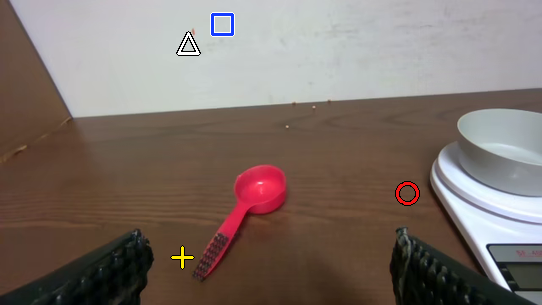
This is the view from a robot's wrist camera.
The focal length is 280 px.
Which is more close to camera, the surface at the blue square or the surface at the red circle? surface at the red circle
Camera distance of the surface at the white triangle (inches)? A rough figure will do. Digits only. 22
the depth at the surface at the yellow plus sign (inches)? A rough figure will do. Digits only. 12
